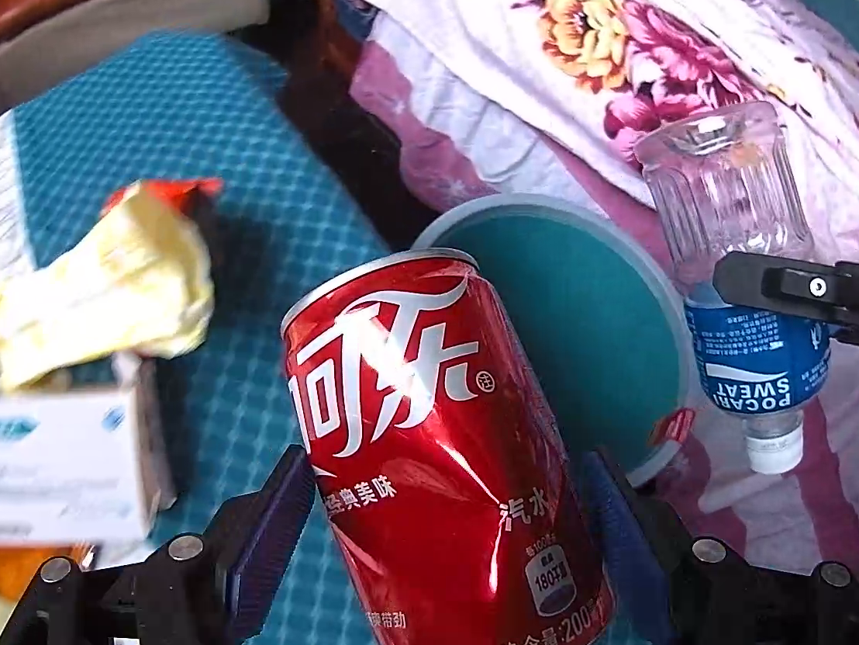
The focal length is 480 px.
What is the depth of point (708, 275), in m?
0.156
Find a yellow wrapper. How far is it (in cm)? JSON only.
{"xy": [102, 297], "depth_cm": 14.1}
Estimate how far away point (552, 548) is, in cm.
8.5
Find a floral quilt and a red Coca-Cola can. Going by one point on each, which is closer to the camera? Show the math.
Floral quilt: pixel (614, 33), depth ≈ 34.8 cm
Red Coca-Cola can: pixel (443, 468), depth ≈ 8.5 cm
Compare the depths: 8.5 < 34.8
Closer to the camera: red Coca-Cola can
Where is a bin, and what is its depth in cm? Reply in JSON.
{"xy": [583, 297], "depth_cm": 43.4}
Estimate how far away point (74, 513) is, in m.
0.134
